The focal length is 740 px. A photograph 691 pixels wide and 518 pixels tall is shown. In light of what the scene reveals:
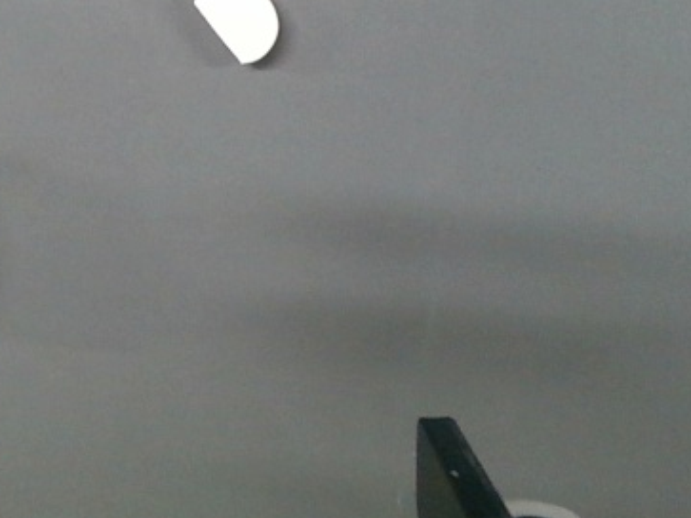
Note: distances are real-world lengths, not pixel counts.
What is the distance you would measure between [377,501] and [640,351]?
0.795 ft

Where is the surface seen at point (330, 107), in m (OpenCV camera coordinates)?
(-0.012, -0.111, 0.537)

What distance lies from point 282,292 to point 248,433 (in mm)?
128

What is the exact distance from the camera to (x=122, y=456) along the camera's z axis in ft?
2.041

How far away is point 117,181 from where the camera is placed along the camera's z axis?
0.547 m

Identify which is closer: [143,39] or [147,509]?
[143,39]

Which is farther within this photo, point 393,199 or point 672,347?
point 672,347

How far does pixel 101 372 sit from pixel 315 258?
0.659 feet

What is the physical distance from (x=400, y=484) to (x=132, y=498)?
22.8cm

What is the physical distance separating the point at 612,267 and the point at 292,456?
11.55 inches

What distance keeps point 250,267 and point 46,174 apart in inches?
6.83

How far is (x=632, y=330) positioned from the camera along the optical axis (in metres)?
0.603

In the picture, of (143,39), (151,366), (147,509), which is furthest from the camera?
(147,509)

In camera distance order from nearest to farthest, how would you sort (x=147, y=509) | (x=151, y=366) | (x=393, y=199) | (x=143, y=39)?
(x=143, y=39) < (x=393, y=199) < (x=151, y=366) < (x=147, y=509)

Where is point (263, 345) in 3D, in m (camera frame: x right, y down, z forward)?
(-0.067, 0.068, 0.595)

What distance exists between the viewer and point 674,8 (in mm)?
527

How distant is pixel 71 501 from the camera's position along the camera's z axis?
24.98 inches

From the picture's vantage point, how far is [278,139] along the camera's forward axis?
1.781 feet

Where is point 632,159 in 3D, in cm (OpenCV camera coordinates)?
(20.7, -7.4, 56.0)

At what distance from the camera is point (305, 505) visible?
643mm

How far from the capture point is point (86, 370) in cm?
59.6

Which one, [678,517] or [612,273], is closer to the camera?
[612,273]

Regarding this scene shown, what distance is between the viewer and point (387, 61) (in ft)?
1.735
